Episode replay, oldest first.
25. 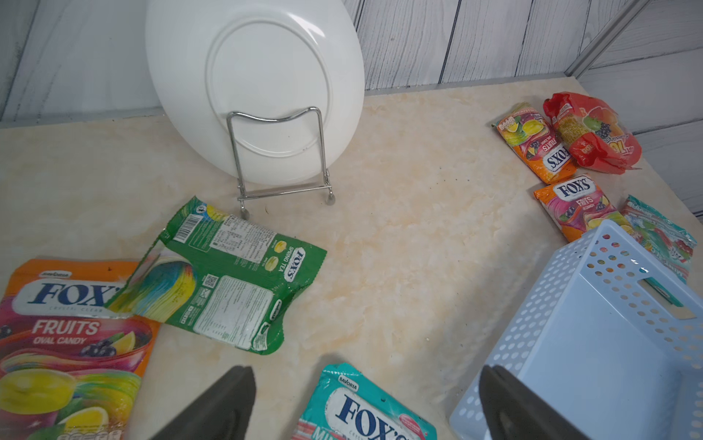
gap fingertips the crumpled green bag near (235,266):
22.3cm.
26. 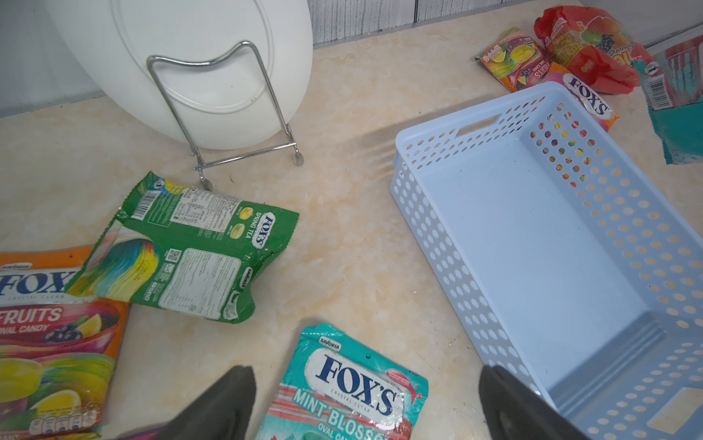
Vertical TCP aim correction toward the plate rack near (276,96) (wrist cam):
Up.
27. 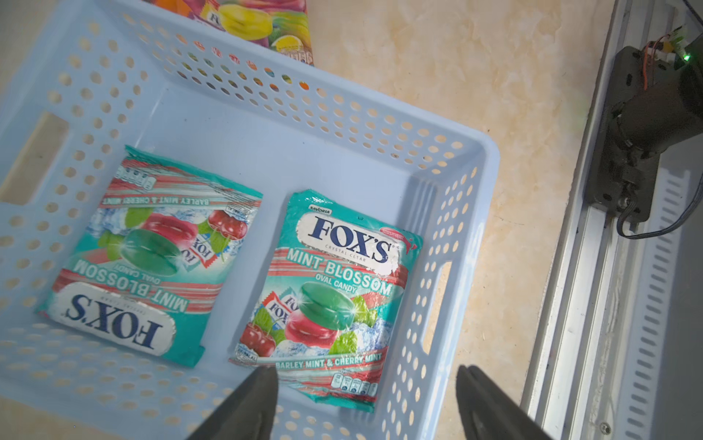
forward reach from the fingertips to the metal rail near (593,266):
16.0cm.
